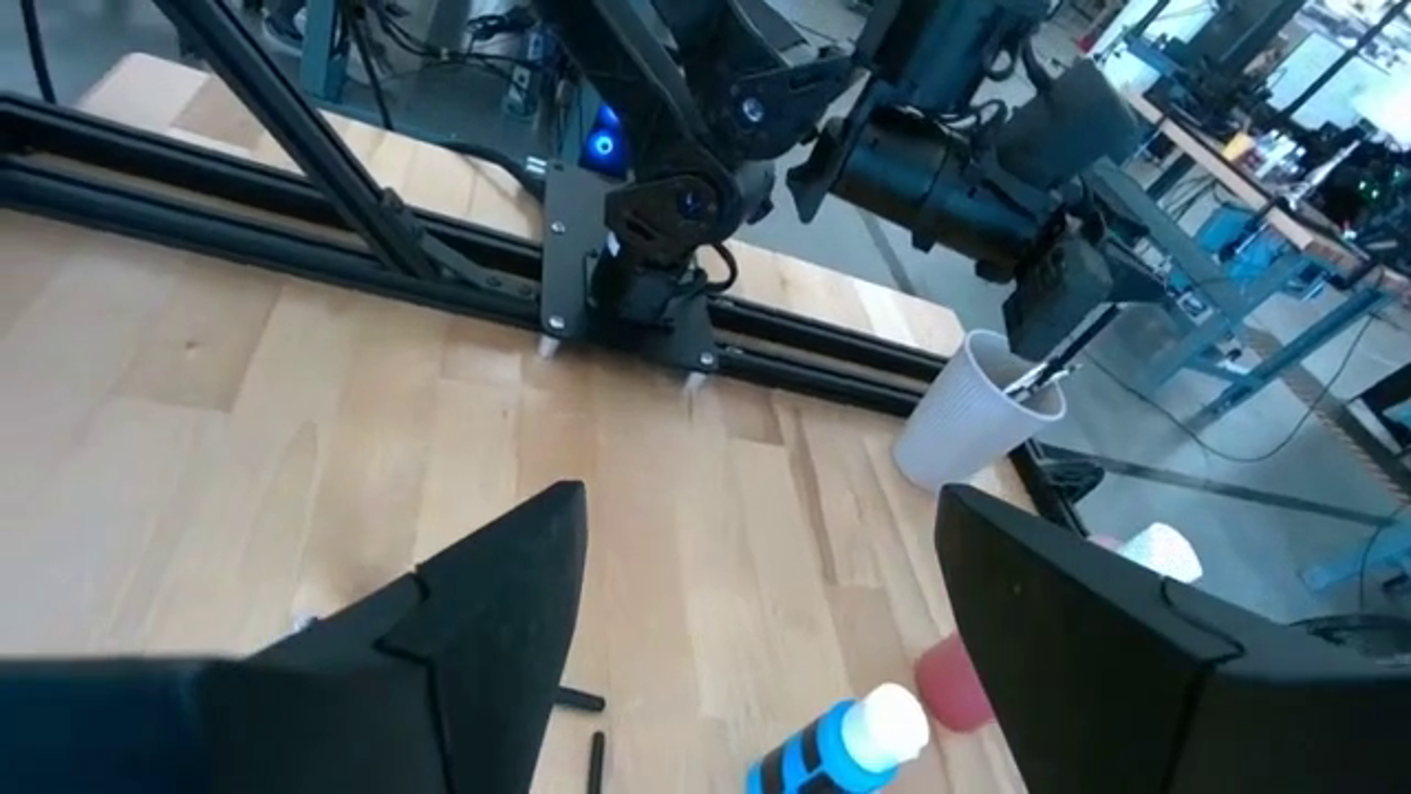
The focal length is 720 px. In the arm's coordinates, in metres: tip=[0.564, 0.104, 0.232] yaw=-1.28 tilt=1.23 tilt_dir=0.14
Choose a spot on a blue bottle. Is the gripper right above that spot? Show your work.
Blue bottle: at (845, 757)
Spot straight below the gripper: below the image
Offset right in the image ≈ 0.121 m
Offset up in the image ≈ 0.043 m
Image right, in the arm's axes = (cos(yaw), sin(yaw)) = (cos(-1.28), sin(-1.28)) = (0.287, -0.958)
Image up, in the arm's axes = (-sin(yaw), cos(yaw)) = (0.958, 0.287)
Move = offset right × image right + offset up × image up = 0.121 × (0.287, -0.958) + 0.043 × (0.958, 0.287) = (0.076, -0.104) m
Goal = tip + move = (0.564, 0.104) + (0.076, -0.104) = (0.640, 0.000) m
Length of the move = √(0.076² + (-0.104)²) = 0.129 m
Lined up (within 0.02 m)? 0.129 ≥ 0.02, so no
